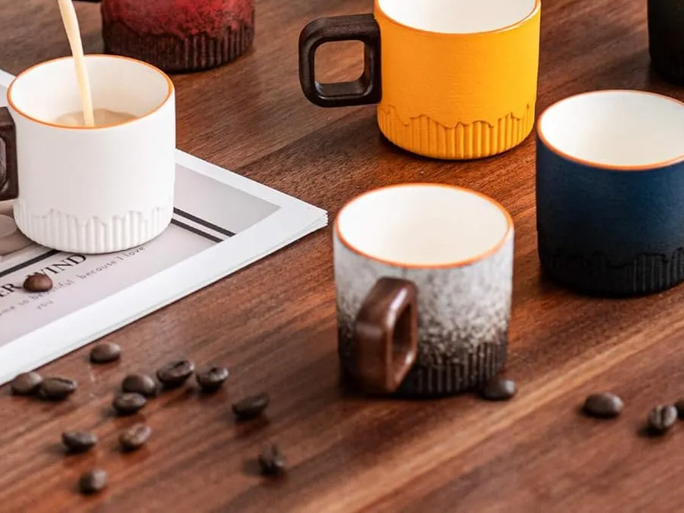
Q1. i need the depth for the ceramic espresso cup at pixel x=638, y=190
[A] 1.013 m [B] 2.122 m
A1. [A]

